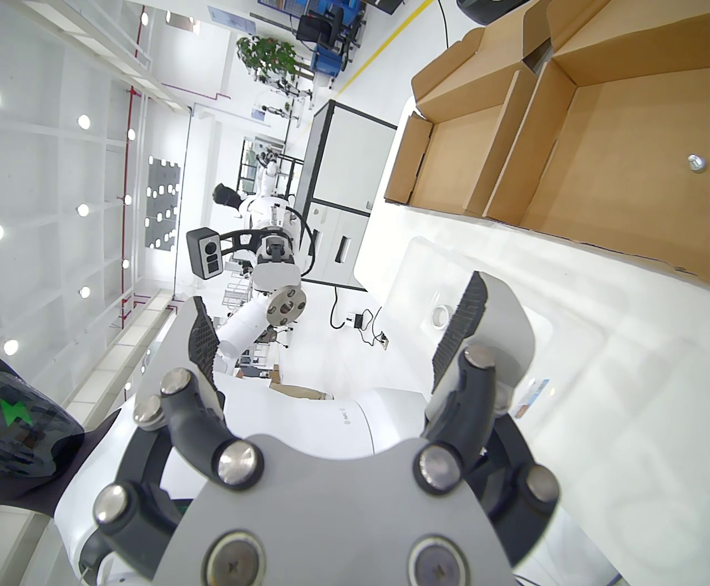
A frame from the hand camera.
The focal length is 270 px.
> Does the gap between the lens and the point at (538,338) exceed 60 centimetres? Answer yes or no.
no
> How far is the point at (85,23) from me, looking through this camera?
That's 279.0 centimetres.
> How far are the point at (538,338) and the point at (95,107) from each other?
Close to 617.2 centimetres.
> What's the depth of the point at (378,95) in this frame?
Its depth is about 284.8 centimetres.
